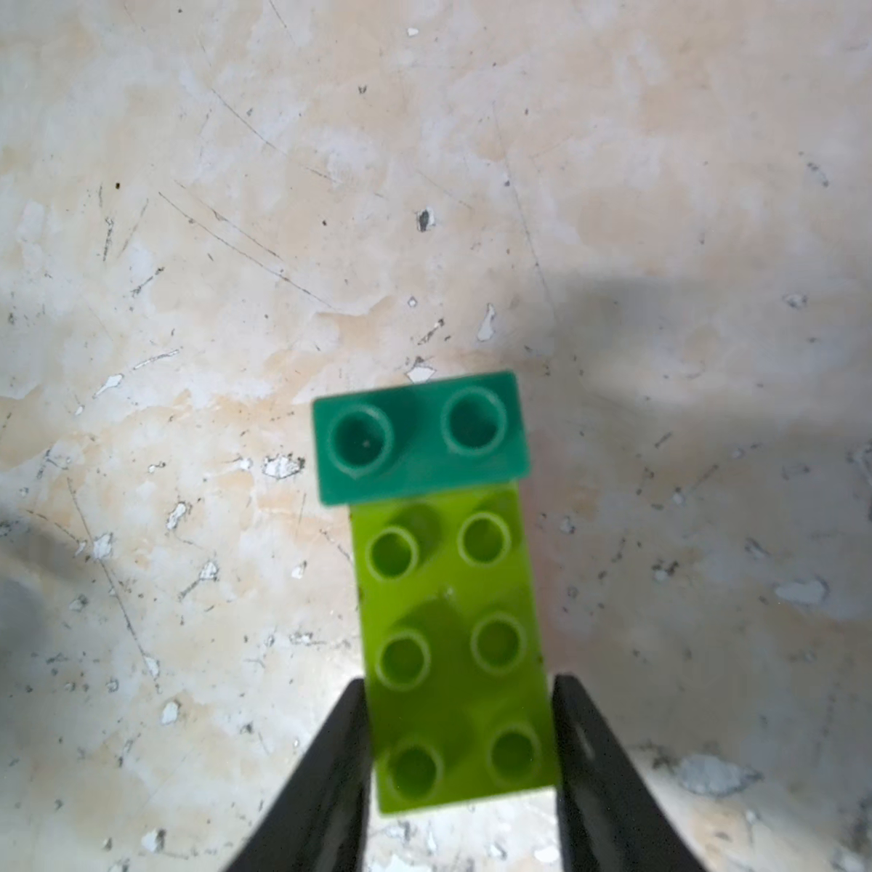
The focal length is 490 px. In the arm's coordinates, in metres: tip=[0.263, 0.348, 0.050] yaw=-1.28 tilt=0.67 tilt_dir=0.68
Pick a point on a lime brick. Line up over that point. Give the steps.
Lime brick: pixel (453, 642)
Going straight down, the gripper lands at: (450, 703)
Offset right in the picture ≈ 0.004 m
Offset up in the picture ≈ 0.014 m
Picture right, in the arm's axes = (cos(yaw), sin(yaw)) = (cos(-1.28), sin(-1.28)) = (0.287, -0.958)
Picture up, in the arm's axes = (-sin(yaw), cos(yaw)) = (0.958, 0.287)
Move = offset right × picture right + offset up × picture up = 0.004 × (0.287, -0.958) + 0.014 × (0.958, 0.287) = (0.015, 0.000) m
Goal = tip + move = (0.263, 0.348) + (0.015, 0.000) = (0.278, 0.348) m
Distance to move = √(0.015² + 0.000²) = 0.015 m
Lined up before the move (within 0.02 m)? 0.015 < 0.02, so yes
